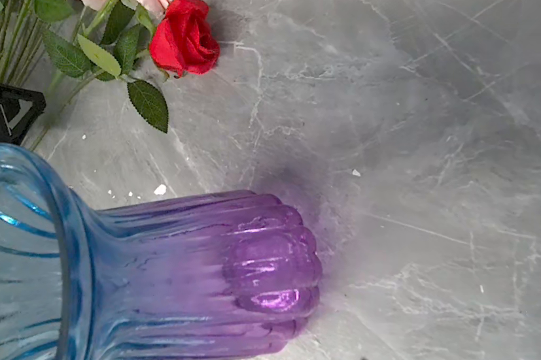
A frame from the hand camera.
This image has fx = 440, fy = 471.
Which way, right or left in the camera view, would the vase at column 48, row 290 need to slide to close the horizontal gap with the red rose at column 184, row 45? Right
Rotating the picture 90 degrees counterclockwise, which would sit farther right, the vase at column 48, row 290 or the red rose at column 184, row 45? The vase
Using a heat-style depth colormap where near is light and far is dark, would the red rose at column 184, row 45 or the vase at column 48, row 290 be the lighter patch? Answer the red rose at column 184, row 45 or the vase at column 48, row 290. The vase
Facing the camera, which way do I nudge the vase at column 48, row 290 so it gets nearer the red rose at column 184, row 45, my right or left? Left
